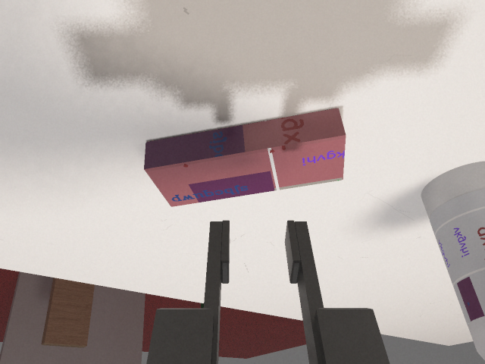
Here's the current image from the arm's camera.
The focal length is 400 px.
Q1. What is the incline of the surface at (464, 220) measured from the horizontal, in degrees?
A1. 90 deg

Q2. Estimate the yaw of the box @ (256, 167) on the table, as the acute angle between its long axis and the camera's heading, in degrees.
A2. 82 deg

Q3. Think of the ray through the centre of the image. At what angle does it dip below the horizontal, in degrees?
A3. 32 deg

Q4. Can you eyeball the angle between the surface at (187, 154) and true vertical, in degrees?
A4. 0 deg

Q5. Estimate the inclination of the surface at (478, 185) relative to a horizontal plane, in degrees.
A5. 89 deg

